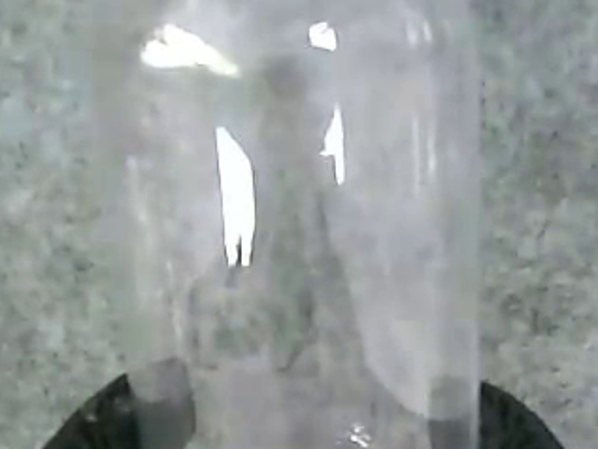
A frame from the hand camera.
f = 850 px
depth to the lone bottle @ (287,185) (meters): 0.105
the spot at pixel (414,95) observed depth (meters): 0.106
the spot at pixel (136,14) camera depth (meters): 0.107
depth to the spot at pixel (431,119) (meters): 0.108
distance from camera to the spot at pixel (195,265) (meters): 0.111
